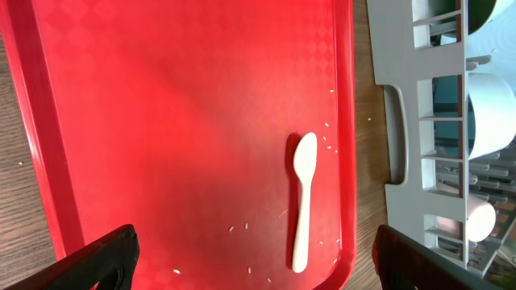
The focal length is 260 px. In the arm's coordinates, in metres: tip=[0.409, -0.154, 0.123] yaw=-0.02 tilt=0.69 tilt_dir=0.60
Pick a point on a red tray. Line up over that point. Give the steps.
Red tray: pixel (176, 89)
Going straight down, the gripper lands at: (163, 176)
Error right in the picture ≈ 0.011 m
Error up in the picture ≈ 0.068 m
Picture right, in the arm's axes = (cos(yaw), sin(yaw)) = (cos(-0.02), sin(-0.02)) = (1.000, -0.020)
Picture up, in the arm's axes = (-sin(yaw), cos(yaw)) = (0.020, 1.000)
Move = error right × picture right + error up × picture up = 0.011 × (1.000, -0.020) + 0.068 × (0.020, 1.000) = (0.012, 0.068) m
Goal = tip + move = (0.409, -0.154) + (0.012, 0.068) = (0.421, -0.086) m
Length of the move = √(0.012² + 0.068²) = 0.069 m
Lined up before the move (within 0.02 m)? 0.069 ≥ 0.02, so no
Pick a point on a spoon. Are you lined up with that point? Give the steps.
Spoon: pixel (305, 155)
Going straight down, the gripper lands at: (163, 176)
Error right in the picture ≈ 0.143 m
Error up in the picture ≈ 0.009 m
Picture right, in the arm's axes = (cos(yaw), sin(yaw)) = (cos(-0.02), sin(-0.02)) = (1.000, -0.020)
Picture up, in the arm's axes = (-sin(yaw), cos(yaw)) = (0.020, 1.000)
Move = error right × picture right + error up × picture up = 0.143 × (1.000, -0.020) + 0.009 × (0.020, 1.000) = (0.143, 0.006) m
Goal = tip + move = (0.409, -0.154) + (0.143, 0.006) = (0.552, -0.148) m
Length of the move = √(0.143² + 0.006²) = 0.143 m
Lined up (within 0.02 m)? 0.143 ≥ 0.02, so no
